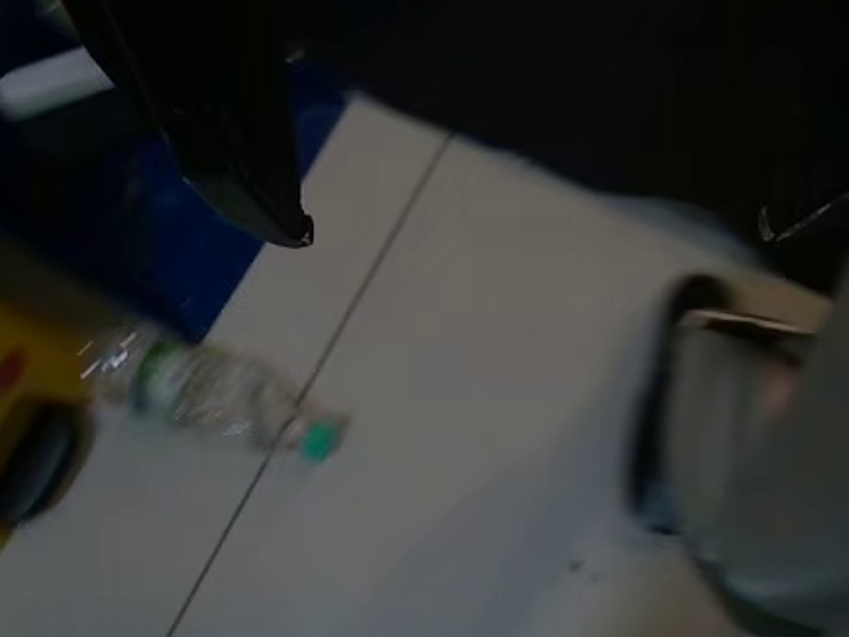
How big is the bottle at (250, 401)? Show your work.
Physical size ≈ 22.1 cm
Edges: (84, 356), (343, 426)
Apparent size = √((343 - 84)² + (426 - 356)²) = 268 px
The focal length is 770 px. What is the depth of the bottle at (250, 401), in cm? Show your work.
Depth = focal length × physical size / apparent size = 770 × 22.1 / 268 = 63.5 cm
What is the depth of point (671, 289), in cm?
63.3
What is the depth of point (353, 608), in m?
0.577
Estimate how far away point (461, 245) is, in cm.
65.7
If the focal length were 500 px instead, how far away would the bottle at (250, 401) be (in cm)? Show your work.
Depth = focal length × physical size / apparent size = 500 × 22.1 / 268 = 41.2 cm
